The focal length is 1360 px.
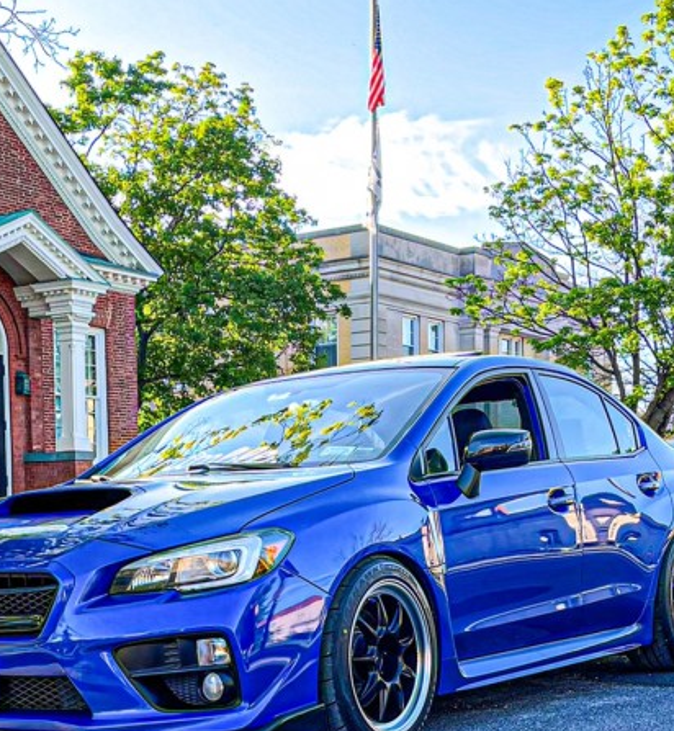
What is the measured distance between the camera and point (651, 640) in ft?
24.2

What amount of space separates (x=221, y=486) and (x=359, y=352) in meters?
36.2

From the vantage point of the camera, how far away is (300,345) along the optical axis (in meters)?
30.7

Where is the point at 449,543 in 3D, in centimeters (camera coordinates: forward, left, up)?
(582, -48, -76)

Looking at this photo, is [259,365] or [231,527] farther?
[259,365]

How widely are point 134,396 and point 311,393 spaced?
1864 cm

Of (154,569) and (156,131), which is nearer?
(154,569)

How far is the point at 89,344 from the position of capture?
2438 cm

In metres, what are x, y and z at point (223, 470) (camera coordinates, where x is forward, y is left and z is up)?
(6.03, 0.51, -0.47)

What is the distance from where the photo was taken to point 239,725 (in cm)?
475

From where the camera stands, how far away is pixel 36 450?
22.3 meters

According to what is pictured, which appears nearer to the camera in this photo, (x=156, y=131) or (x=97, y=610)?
(x=97, y=610)

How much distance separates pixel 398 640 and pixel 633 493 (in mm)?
2237

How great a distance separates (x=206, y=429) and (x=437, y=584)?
1.63 m

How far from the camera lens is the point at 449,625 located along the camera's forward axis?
5750mm

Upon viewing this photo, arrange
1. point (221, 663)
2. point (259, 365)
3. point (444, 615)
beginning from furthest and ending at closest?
point (259, 365)
point (444, 615)
point (221, 663)

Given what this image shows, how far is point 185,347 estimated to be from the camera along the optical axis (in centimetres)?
2869

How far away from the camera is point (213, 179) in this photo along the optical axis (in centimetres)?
2976

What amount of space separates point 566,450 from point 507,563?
105 centimetres

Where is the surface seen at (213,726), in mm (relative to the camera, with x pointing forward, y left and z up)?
(4723, 432, -1264)

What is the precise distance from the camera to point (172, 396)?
102ft

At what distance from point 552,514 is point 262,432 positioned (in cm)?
143

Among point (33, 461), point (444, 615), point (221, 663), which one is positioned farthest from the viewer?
point (33, 461)
